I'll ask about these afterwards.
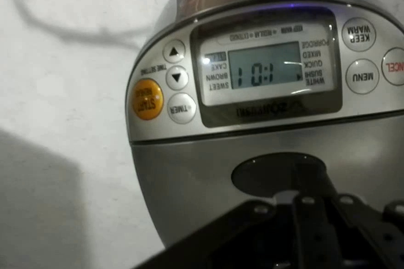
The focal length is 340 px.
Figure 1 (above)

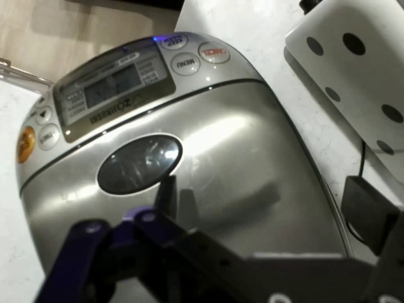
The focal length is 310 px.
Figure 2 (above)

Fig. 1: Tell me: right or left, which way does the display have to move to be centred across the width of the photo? left
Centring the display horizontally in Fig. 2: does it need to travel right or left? right
